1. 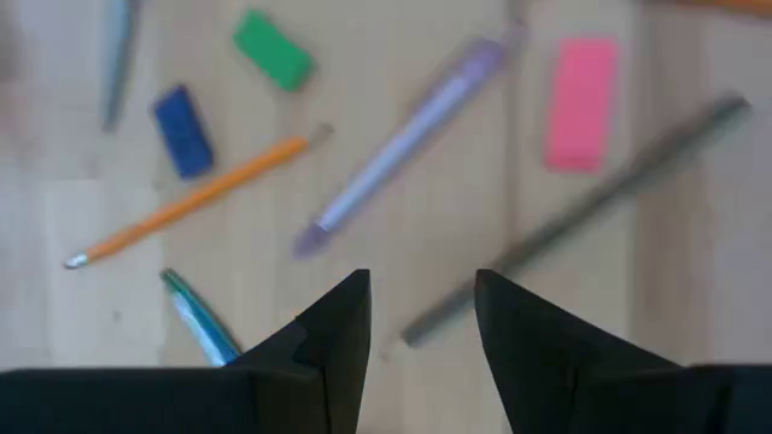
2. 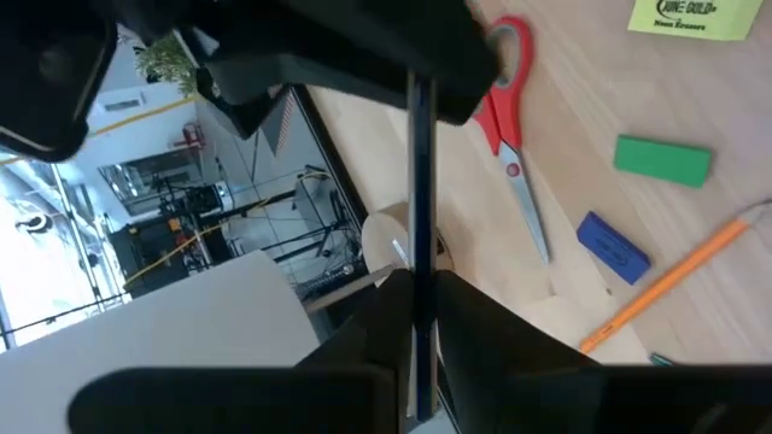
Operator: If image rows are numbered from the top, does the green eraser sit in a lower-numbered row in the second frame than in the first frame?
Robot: no
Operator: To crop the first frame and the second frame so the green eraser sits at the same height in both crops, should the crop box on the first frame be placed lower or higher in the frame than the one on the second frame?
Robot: higher
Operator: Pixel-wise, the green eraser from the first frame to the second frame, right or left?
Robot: right
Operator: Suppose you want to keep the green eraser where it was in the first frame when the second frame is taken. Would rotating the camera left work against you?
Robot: yes
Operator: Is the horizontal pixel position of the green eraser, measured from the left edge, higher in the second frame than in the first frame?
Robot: yes
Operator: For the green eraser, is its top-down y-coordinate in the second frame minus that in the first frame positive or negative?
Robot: positive
